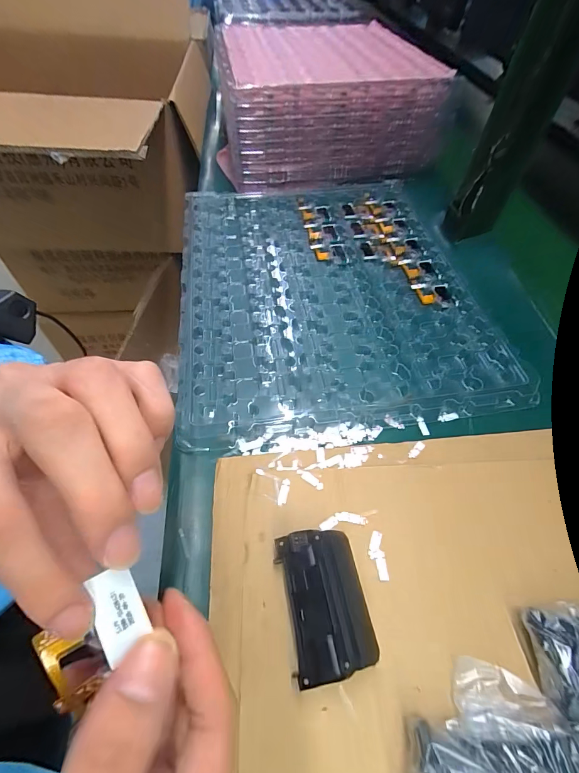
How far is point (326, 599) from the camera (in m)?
0.189
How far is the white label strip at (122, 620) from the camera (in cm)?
12.9
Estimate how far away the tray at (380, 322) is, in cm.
37.8
